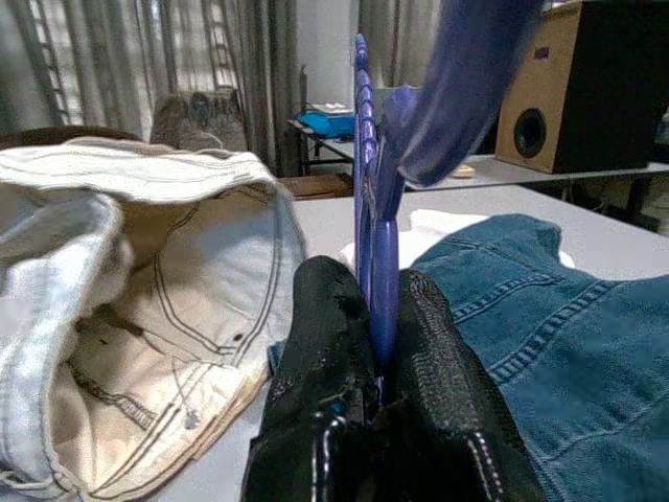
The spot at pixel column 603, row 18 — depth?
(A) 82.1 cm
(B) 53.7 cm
(A) 82.1 cm
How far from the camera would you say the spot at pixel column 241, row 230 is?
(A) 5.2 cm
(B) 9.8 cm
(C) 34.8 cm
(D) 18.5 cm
(C) 34.8 cm
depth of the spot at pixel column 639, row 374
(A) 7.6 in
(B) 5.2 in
(A) 7.6 in
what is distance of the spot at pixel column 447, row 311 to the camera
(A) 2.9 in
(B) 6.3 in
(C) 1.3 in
(A) 2.9 in
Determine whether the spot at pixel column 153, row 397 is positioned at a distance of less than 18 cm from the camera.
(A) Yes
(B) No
(B) No
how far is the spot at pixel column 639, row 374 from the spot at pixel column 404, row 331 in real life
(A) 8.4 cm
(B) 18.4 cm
(B) 18.4 cm
